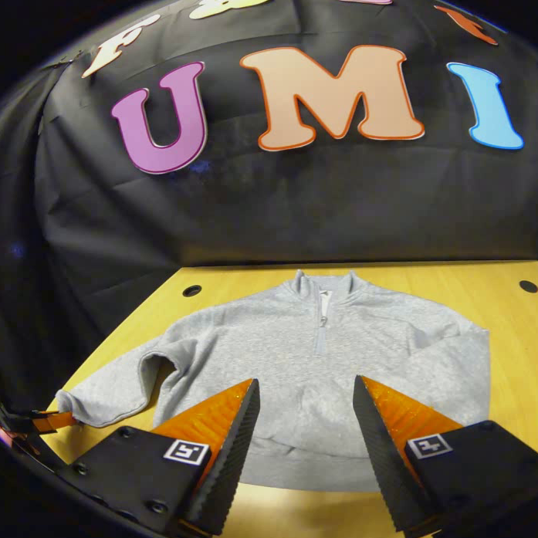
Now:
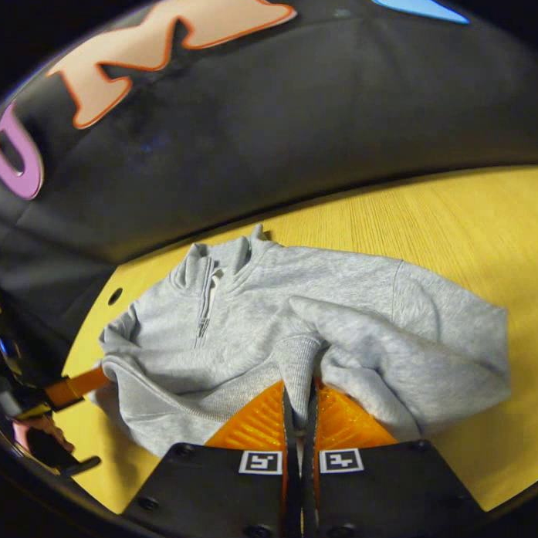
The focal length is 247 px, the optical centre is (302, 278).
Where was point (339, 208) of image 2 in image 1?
[400, 270]
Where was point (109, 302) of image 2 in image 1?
[185, 294]
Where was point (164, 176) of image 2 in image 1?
[293, 215]
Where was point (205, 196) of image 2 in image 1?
[316, 239]
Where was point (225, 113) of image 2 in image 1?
[357, 193]
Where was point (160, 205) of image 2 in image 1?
[276, 233]
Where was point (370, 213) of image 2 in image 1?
[419, 277]
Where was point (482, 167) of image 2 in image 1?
[481, 260]
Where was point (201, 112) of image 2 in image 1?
[342, 185]
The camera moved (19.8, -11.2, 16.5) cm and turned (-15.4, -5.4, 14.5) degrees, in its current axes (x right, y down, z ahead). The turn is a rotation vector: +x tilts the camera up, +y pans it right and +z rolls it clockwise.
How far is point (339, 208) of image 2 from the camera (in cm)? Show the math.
In image 1: (400, 270)
Lens distortion: too large to triangulate
Estimated depth ≈ 32.8 cm
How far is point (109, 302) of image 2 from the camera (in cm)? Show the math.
In image 1: (185, 294)
Lens distortion: too large to triangulate
Estimated depth ≈ 43.6 cm
